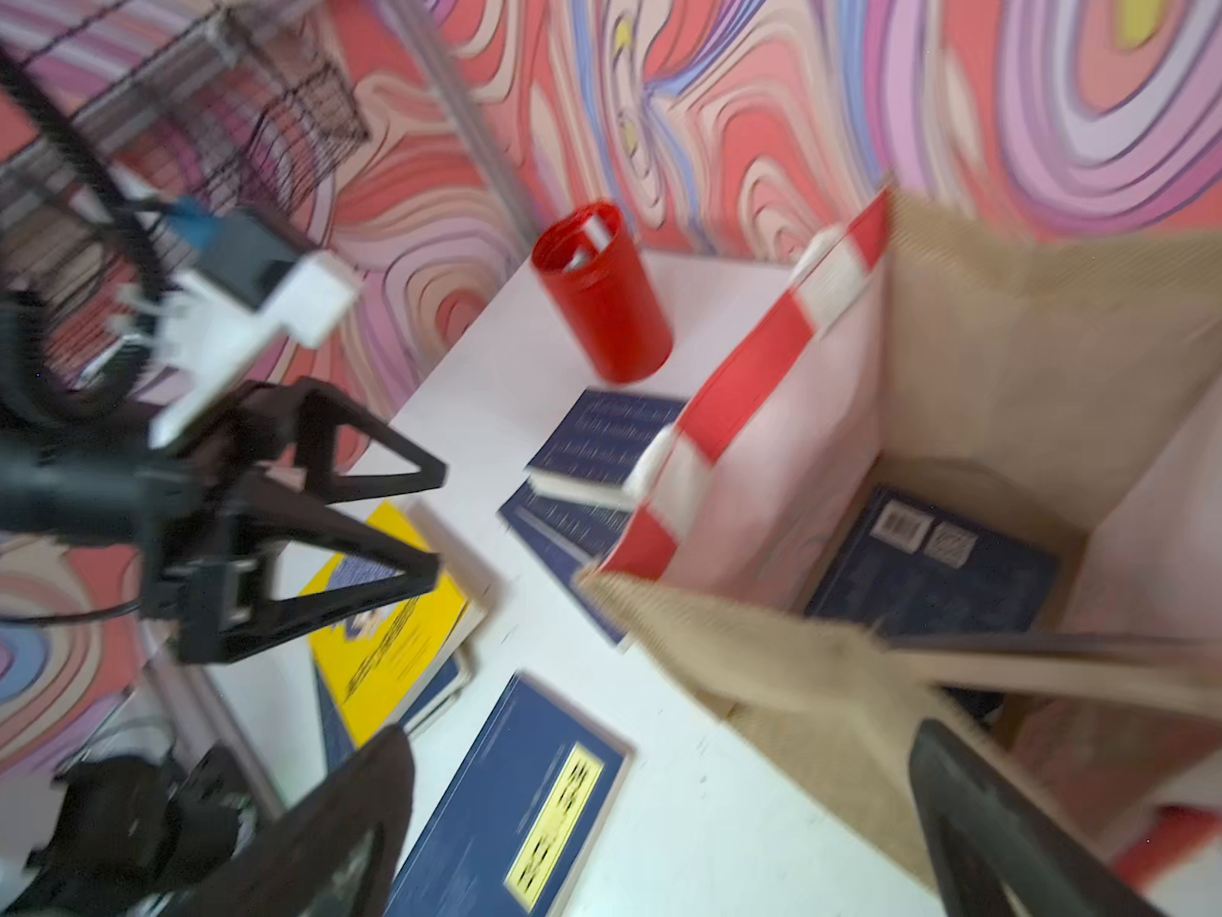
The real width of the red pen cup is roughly ten centimetres.
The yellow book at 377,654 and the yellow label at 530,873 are twenty-three centimetres apart.
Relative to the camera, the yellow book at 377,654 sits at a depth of forty-eight centimetres.
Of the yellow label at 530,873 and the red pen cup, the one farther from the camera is the red pen cup.
